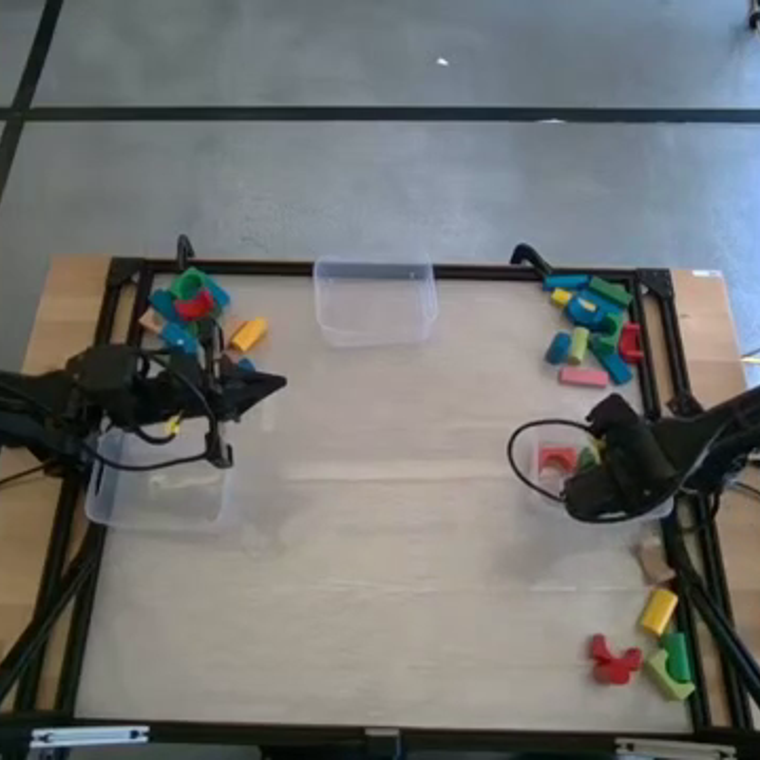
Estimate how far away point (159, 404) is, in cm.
77.7
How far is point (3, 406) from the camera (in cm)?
77.4
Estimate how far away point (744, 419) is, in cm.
68.9
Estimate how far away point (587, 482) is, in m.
0.80
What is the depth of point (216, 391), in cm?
80.7
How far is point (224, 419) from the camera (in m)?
0.79
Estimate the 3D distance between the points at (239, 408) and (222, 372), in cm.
4.9
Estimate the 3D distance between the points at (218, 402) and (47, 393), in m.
0.20
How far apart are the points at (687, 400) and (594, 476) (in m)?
0.17
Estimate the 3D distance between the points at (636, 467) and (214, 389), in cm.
48.3
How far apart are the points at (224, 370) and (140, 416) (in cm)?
11.3
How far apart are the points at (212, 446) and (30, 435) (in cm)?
30.3
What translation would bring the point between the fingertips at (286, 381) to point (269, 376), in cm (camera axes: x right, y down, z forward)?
-1.9, -0.5, -0.6
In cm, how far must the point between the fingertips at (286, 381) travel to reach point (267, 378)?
2.3
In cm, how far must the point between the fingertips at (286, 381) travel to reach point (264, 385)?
2.6
